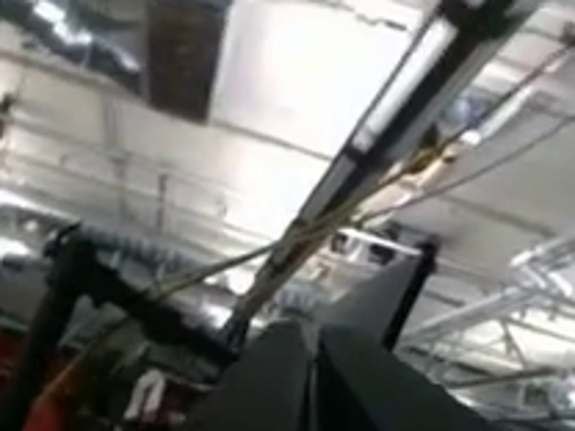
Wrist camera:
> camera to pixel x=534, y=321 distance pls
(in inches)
Approximately 189 in
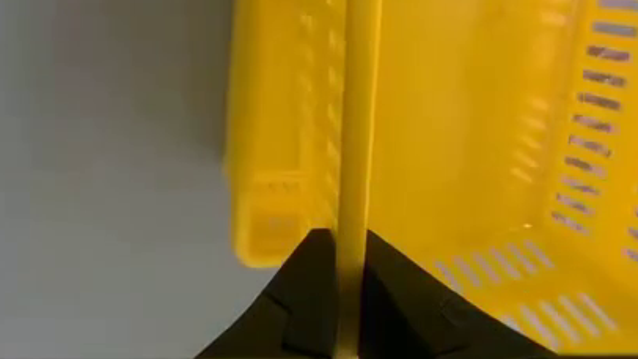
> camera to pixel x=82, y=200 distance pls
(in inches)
Approximately 9 in
